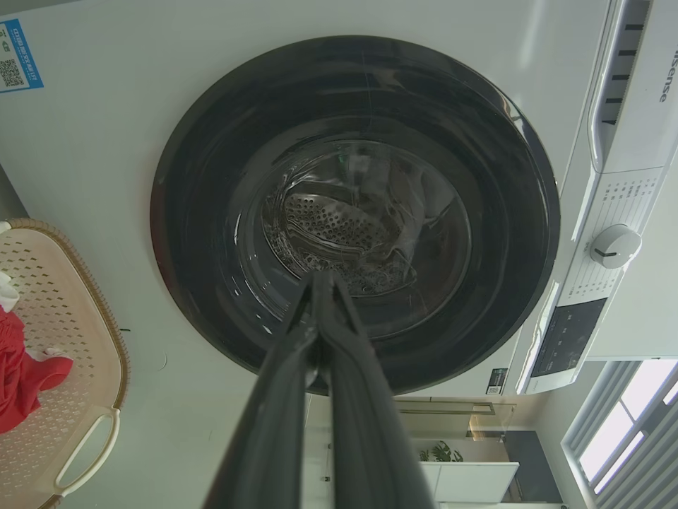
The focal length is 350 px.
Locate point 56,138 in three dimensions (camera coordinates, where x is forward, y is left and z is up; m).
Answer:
(0.379, 0.332, 0.138)

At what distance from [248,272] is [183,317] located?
138 millimetres

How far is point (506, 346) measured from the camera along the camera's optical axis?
53.1 cm

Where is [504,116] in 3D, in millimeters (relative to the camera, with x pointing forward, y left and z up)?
(331, -154, 128)

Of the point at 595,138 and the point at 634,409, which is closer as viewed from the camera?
the point at 595,138

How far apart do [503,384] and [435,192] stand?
379 millimetres

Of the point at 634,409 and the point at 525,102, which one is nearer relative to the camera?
the point at 525,102

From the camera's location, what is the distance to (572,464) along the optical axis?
292.5 cm

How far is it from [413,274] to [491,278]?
102 millimetres

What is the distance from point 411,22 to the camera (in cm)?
33.0

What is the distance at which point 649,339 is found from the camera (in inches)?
23.43

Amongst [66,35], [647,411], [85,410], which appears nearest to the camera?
[66,35]

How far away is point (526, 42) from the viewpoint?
0.335 metres

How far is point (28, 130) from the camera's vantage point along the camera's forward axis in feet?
1.227

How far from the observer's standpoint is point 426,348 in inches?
19.77

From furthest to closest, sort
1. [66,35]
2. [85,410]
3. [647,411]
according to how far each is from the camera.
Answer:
[647,411]
[85,410]
[66,35]

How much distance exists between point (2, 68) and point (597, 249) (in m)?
0.735

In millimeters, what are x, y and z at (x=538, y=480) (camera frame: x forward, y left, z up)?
(3220, -1922, -2172)

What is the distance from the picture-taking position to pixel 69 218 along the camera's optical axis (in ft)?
1.415

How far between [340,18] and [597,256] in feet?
1.388

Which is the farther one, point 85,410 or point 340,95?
point 85,410

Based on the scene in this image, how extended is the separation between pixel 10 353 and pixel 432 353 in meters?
0.553

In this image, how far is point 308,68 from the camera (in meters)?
0.330
